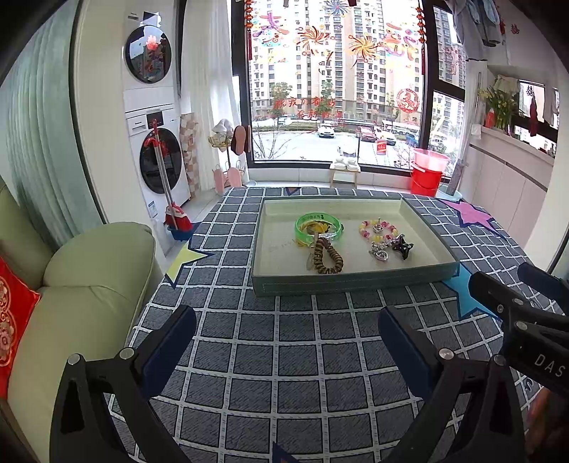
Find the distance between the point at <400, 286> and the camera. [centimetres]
25.8
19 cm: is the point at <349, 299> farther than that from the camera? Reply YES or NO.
YES
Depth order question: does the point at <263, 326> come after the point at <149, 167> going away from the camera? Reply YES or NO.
NO
